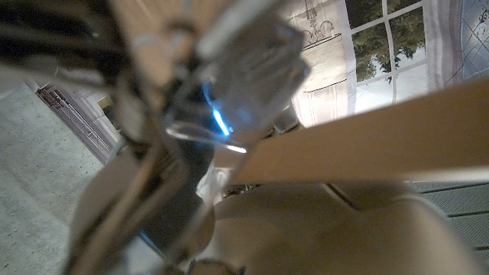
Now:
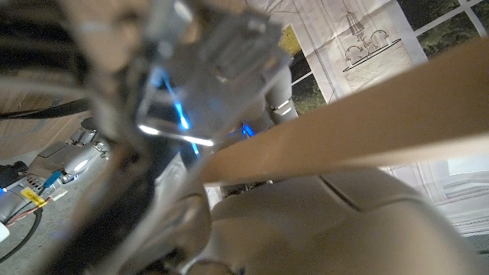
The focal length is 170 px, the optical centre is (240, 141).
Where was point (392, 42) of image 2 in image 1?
[334, 35]
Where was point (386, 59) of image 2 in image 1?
[328, 49]
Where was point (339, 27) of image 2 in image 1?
[297, 8]
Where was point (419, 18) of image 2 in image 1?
[356, 19]
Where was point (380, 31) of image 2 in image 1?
[327, 22]
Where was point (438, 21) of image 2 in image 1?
[367, 25]
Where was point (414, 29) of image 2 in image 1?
[351, 27]
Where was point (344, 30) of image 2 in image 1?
[301, 12]
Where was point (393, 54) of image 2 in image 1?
[334, 46]
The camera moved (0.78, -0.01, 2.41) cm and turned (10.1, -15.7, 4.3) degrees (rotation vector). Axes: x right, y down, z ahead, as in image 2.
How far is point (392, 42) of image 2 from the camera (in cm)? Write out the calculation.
Same point in image 1: (334, 35)
Lens distortion: small, but non-square pixels can throw off triangulation
Estimated depth ≈ 36.1 cm
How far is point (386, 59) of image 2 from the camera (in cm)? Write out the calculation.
Same point in image 1: (328, 49)
Lens distortion: small, but non-square pixels can throw off triangulation
Estimated depth ≈ 36.7 cm
